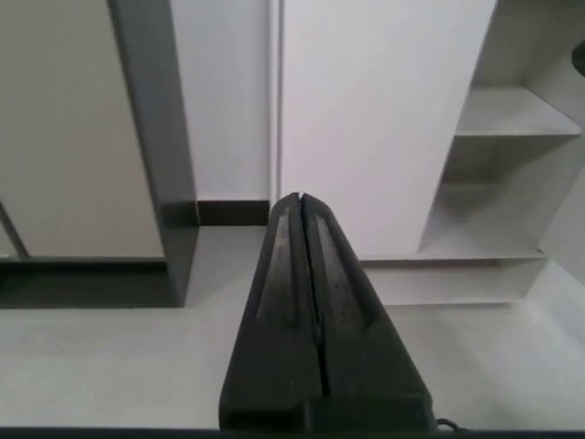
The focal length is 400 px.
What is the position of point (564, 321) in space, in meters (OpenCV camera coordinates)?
(0.450, 0.169, 0.678)

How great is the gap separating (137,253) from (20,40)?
30.3 cm

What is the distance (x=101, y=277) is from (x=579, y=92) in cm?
79.2

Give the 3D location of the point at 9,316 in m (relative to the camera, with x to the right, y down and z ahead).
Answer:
(-0.475, 0.163, 0.633)

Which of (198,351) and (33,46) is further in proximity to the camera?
(198,351)

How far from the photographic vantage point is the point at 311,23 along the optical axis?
39.8cm

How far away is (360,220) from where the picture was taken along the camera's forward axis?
56.1 cm

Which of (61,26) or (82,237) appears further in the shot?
(82,237)

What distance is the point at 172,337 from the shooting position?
61.9cm

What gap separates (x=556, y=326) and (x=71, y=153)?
2.535 ft

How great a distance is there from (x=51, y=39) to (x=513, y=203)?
0.703m

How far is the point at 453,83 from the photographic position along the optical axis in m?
0.447

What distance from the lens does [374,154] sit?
0.496 metres

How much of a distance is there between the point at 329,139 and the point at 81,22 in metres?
0.289

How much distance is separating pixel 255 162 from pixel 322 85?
0.343 metres

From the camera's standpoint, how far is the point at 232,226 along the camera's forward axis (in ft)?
2.763

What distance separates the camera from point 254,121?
71.1 cm

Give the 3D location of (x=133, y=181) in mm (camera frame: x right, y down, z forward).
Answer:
(-204, -49, 501)

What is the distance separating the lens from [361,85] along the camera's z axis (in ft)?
1.448

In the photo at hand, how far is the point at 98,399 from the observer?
0.534 meters
